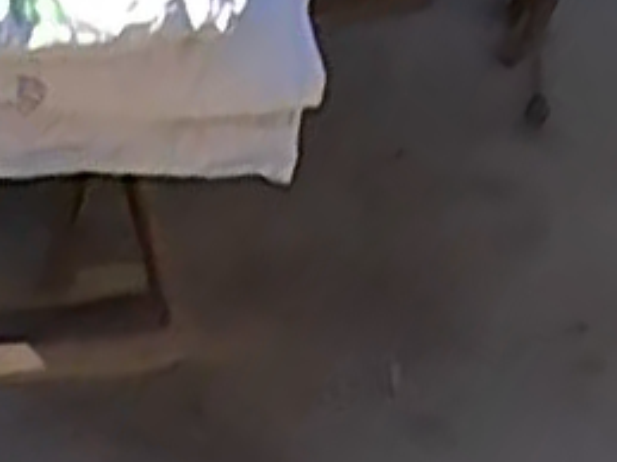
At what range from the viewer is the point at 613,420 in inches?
49.04

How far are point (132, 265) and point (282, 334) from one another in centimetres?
14.5

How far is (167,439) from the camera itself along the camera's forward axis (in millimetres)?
1197

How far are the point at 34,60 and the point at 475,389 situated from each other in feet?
1.669

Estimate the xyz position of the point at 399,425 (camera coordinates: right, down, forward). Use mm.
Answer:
(72, 153, 1241)

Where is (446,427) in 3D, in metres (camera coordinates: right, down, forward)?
(0.109, 0.154, 1.231)

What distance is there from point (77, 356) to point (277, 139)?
20.2cm

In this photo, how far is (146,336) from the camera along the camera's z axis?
1.082 meters

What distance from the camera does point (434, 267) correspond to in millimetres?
1461

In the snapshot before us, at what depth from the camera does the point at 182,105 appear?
3.343ft

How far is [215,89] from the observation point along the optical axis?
1021 millimetres

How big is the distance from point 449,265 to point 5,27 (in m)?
0.628

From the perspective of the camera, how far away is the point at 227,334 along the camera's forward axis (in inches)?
50.91

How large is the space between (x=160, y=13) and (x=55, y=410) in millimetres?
369

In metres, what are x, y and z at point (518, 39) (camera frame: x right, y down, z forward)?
(0.219, -0.200, 1.623)

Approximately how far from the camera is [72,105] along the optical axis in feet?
3.208

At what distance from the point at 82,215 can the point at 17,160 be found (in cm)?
25.9

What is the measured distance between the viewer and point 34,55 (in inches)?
37.45
